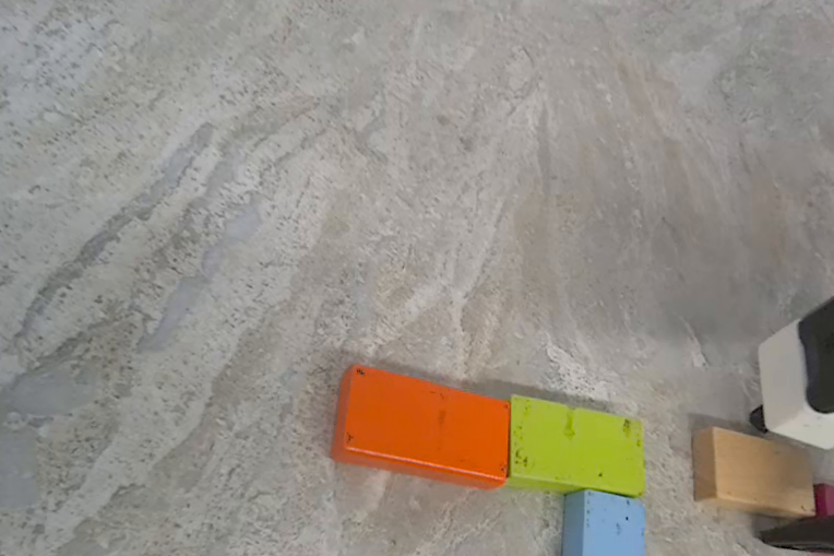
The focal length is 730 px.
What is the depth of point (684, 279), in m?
0.35
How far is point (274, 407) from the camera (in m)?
0.24
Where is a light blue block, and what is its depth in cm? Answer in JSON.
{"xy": [602, 521], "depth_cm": 27.4}
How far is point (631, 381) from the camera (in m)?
0.32
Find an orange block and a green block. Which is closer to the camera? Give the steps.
Orange block: at (412, 426), depth ≈ 24.8 cm
Green block: at (572, 449), depth ≈ 27.6 cm
Comparison: 24.8 < 27.6
Closer: orange block
